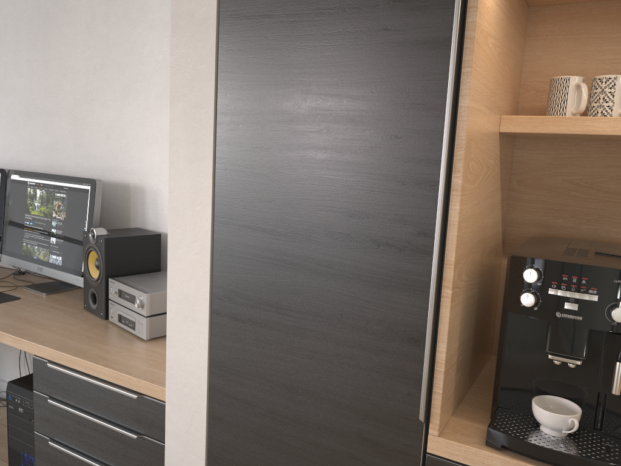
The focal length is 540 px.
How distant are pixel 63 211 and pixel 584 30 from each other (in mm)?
2095

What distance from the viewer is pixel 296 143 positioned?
4.10 feet

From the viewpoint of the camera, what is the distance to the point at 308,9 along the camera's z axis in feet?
3.93

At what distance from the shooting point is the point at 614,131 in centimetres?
123

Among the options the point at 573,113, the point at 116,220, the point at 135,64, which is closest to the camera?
the point at 573,113

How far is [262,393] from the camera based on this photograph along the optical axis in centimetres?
137

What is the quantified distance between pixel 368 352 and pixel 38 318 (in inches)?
58.2

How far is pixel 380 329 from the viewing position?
3.91 feet

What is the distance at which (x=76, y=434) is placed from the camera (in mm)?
1768

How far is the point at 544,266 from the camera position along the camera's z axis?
3.67 ft

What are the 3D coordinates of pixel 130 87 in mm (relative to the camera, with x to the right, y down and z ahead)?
(-774, -626, 2307)

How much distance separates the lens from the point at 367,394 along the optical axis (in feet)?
4.02

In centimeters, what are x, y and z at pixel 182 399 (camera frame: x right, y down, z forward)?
(-36, 47, 151)

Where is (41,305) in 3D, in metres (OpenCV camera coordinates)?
(-1.13, 0.30, 2.25)

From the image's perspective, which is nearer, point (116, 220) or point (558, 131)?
point (558, 131)

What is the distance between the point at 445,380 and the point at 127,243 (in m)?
1.43

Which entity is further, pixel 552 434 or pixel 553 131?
pixel 553 131

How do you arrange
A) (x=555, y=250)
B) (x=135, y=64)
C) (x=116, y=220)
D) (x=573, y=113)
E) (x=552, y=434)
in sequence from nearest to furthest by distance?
1. (x=552, y=434)
2. (x=555, y=250)
3. (x=573, y=113)
4. (x=135, y=64)
5. (x=116, y=220)

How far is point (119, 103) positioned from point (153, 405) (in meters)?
1.37

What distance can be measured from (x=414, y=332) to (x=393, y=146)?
0.40 metres

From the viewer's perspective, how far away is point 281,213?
1288mm

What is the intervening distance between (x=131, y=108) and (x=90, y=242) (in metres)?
0.61

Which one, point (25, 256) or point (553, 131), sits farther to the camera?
point (25, 256)
